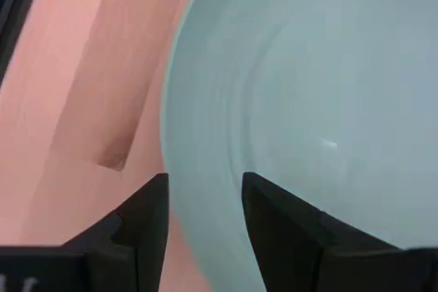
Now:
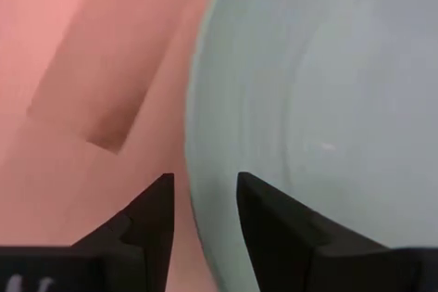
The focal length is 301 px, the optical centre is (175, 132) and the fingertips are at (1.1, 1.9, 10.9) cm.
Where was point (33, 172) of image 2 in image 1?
[59, 194]
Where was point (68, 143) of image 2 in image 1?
[83, 167]
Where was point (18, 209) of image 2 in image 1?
[50, 224]
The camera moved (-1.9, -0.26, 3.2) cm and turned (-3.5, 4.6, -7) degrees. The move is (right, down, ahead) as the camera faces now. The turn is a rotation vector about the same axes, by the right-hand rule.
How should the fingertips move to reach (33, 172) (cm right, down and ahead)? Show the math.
Match in image 1: (59, 194)
Lens distortion: small, but the parallax is too slight for a reliable depth
Estimated depth ≈ 13.0 cm
Right of the camera = (x − centre x) × depth ÷ focal length = (33 − 175) × 13.0 ÷ 301 = -6.1 cm
Down from the camera = (y − centre y) × depth ÷ focal length = (172 − 132) × 13.0 ÷ 301 = 1.7 cm
From the fingertips = (right, down, depth) − fingertips = (-6.1, 1.7, 13.0) − (1.1, 1.9, 10.9) = (-7.2, -0.2, 2.1) cm
Between the fingers? no
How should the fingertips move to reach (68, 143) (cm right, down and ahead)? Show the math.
Match in image 1: (83, 167)
Lens distortion: small
With the camera's turn undone = (83, 167) rotated by (3.5, -4.6, 7) degrees = (54, 136)
Shift in x = 54 − 68 = -14 px
Pixels from centre = 54 − 175 = -121 px
Depth = (focal length × move right − pixels from centre × move ahead) ÷ shift = (301 × (-1.9) − (-121) × 3.2) ÷ (-14) = (-571.9 − (-387.2)) ÷ (-14) = -184.7 ÷ (-14) = 13.2 cm
Right of the camera = (x − centre x) × depth ÷ focal length = (68 − 175) × 13.2 ÷ 301 = -4.7 cm
Down from the camera = (y − centre y) × depth ÷ focal length = (143 − 132) × 13.2 ÷ 301 = 0.5 cm
From the fingertips = (right, down, depth) − fingertips = (-4.7, 0.5, 13.2) − (1.1, 1.9, 10.9) = (-5.8, -1.4, 2.3) cm
Between the fingers? no
